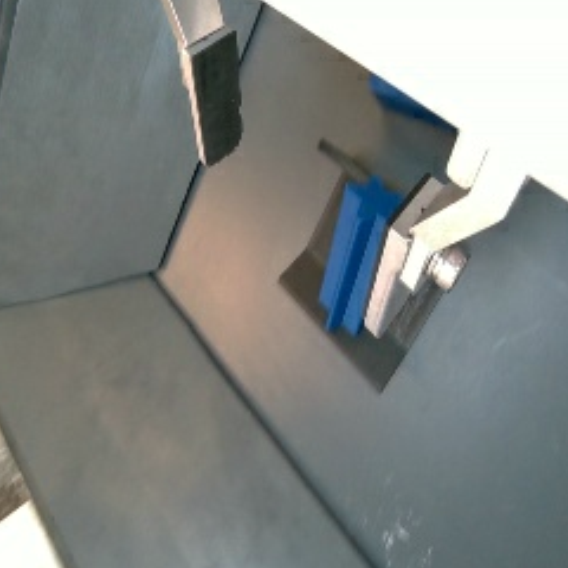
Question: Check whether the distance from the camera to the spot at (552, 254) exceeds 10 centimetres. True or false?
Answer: true

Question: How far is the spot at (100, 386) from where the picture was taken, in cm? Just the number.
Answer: 41.0

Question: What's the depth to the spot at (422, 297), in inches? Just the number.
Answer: 12.5

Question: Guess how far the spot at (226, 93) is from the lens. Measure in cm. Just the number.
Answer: 14.0

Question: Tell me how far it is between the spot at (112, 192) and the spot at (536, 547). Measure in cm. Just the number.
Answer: 47.9

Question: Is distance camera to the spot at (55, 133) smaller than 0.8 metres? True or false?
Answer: true

